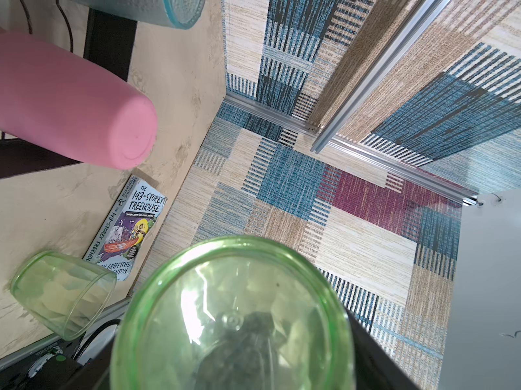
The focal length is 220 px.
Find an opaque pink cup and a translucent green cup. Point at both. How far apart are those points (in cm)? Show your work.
Opaque pink cup: at (53, 99), depth ≈ 14.5 cm
Translucent green cup: at (62, 287), depth ≈ 25.8 cm
Difference across the image ≈ 18.7 cm
Depth difference = 25.8 − 14.5 = 11.3 cm
Distance = √(difference across the image² + depth difference²) = √(18.7² + 11.3²) = 21.8 cm
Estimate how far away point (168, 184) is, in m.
0.608
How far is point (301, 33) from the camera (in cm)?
51.9
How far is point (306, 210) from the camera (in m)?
0.752
